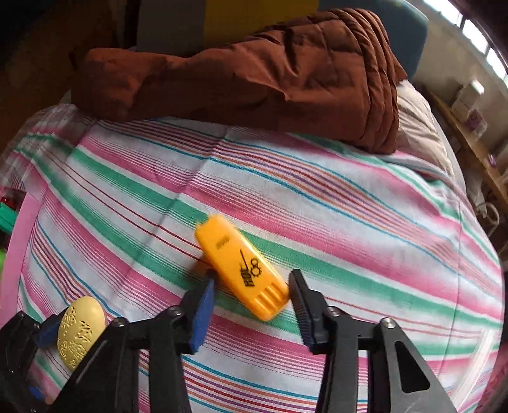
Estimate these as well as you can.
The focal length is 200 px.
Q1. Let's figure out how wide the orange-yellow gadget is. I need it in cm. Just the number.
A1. 2.6

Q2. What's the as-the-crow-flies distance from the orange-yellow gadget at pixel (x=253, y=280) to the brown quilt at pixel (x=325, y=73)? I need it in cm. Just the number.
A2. 21.3

